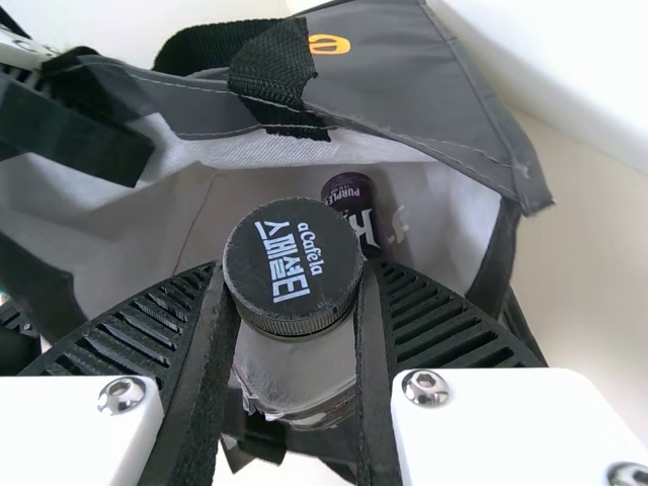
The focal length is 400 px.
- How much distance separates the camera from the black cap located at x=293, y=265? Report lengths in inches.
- Somewhere near 4.1 inches.
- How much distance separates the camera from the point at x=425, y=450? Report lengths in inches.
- Somewhere near 2.1 inches.
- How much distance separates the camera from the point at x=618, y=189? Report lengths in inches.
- Somewhere near 13.6 inches.
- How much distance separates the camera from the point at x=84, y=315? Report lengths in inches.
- Somewhere near 7.7 inches.
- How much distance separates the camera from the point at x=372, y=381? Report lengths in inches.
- Somewhere near 2.9 inches.
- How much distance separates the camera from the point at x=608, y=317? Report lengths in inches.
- Somewhere near 11.7 inches.
